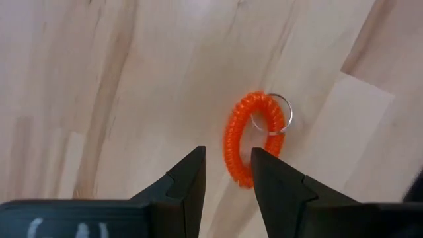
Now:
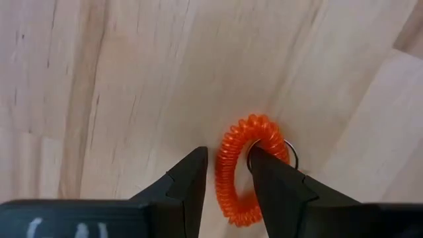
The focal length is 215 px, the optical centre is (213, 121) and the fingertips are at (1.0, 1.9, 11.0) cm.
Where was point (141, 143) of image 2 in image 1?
[151, 136]
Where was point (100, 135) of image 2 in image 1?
[118, 130]
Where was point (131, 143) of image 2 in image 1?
[143, 136]
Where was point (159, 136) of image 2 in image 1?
[167, 130]
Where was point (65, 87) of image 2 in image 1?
[93, 92]
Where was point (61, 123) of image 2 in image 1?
[86, 121]
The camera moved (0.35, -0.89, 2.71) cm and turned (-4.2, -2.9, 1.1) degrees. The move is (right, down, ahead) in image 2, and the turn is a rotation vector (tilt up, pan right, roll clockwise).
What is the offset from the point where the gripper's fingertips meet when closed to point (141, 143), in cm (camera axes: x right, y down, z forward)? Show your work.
In image 1: (151, 136)
Lens distortion: small
Corrected for the turn = (151, 136) rotated by (4.2, 2.9, -1.1) degrees = (163, 121)
Disparity in x = 163 − 141 = 22 px
Pixels from centre = 163 − 213 = -50 px
Depth = (focal length × move right − pixels from centre × move ahead) ÷ disparity = (215 × 0.35 − (-50) × 2.71) ÷ 22 = (75.25 − (-135.5)) ÷ 22 = 210.75 ÷ 22 = 9.6 cm
Right of the camera = (x − centre x) × depth ÷ focal length = (141 − 213) × 9.6 ÷ 215 = -3.2 cm
Down from the camera = (y − centre y) × depth ÷ focal length = (143 − 121) × 9.6 ÷ 215 = 1.0 cm
From the fingertips = (right, down, depth) − fingertips = (-3.2, 1.0, 9.6) − (1.0, 1.9, 11.0) = (-4.2, -0.9, -1.4) cm
Between the fingers? maybe
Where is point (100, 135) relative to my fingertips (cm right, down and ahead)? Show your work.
In image 1: (118, 130)
Lens distortion: small
Corrected for the turn = (118, 130) rotated by (4.2, 2.9, -1.1) degrees = (131, 116)
Disparity in x = 131 − 100 = 31 px
Pixels from centre = 131 − 213 = -82 px
Depth = (focal length × move right − pixels from centre × move ahead) ÷ disparity = (215 × 0.35 − (-82) × 2.71) ÷ 31 = (75.25 − (-222.22)) ÷ 31 = 297.47 ÷ 31 = 9.6 cm
Right of the camera = (x − centre x) × depth ÷ focal length = (100 − 213) × 9.6 ÷ 215 = -5.0 cm
Down from the camera = (y − centre y) × depth ÷ focal length = (135 − 121) × 9.6 ÷ 215 = 0.6 cm
From the fingertips = (right, down, depth) − fingertips = (-5.0, 0.6, 9.6) − (1.0, 1.9, 11.0) = (-6.0, -1.3, -1.4) cm
Between the fingers? no
